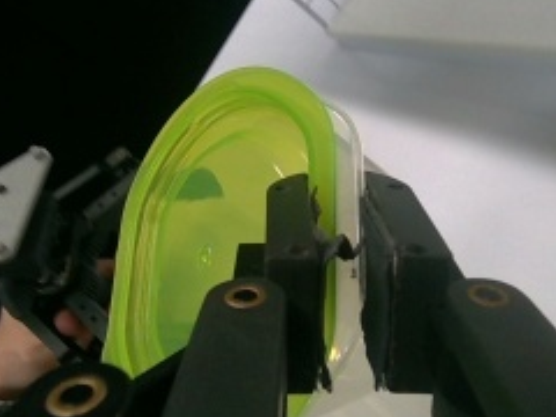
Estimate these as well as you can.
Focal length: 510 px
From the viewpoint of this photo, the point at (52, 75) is 101 cm away.
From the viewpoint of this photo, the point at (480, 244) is 21 cm away.
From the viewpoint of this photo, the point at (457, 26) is 25 cm away.
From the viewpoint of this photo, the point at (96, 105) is 107 cm away.
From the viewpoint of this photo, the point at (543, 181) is 20 cm away.
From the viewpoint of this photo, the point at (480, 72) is 25 cm away.
